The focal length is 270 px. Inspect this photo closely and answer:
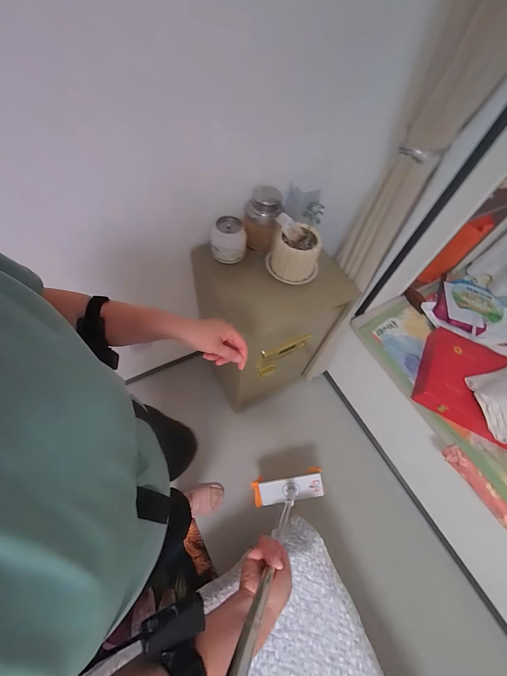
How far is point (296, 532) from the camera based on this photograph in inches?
32.31

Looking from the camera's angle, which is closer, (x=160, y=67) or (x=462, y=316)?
(x=160, y=67)

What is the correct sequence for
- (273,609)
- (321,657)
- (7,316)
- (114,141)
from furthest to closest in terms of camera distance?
(321,657) → (114,141) → (273,609) → (7,316)

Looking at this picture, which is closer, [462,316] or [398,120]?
[398,120]

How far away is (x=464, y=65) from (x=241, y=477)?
1528mm

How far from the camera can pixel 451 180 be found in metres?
0.68

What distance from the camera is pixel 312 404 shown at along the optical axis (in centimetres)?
148.9

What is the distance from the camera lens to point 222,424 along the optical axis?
1453 millimetres

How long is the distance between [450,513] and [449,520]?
0.126 ft

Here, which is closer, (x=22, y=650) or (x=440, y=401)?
(x=22, y=650)

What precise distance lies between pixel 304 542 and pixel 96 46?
3.719 feet

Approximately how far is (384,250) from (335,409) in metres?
0.89

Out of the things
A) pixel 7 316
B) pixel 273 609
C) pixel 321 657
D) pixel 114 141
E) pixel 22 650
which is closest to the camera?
pixel 22 650

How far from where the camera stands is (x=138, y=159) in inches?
25.46

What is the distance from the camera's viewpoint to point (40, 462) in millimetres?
191

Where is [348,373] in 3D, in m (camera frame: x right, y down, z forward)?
(0.493, 0.185, 1.416)

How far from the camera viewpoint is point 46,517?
0.595 ft

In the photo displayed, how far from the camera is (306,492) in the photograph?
1.03 metres

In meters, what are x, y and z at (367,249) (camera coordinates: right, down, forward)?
(0.377, -0.294, 0.899)

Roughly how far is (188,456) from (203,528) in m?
0.63

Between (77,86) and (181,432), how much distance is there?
0.81m

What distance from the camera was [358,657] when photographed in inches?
26.87

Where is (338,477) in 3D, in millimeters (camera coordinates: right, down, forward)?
(414, 681, 1324)
